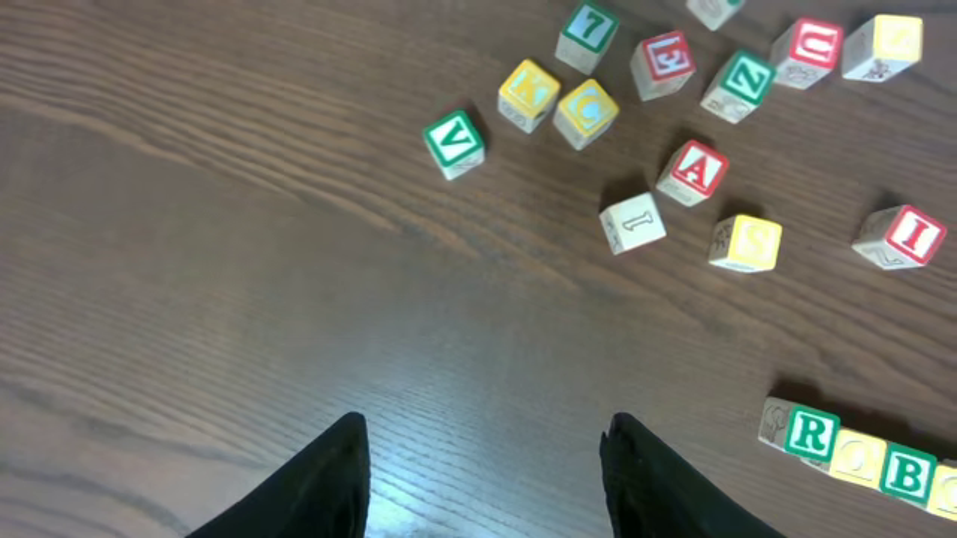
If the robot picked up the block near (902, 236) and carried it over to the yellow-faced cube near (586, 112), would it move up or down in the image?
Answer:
Up.
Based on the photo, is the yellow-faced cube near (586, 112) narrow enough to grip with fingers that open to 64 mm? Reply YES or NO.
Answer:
YES.
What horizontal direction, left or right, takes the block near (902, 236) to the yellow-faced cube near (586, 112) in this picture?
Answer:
Left.
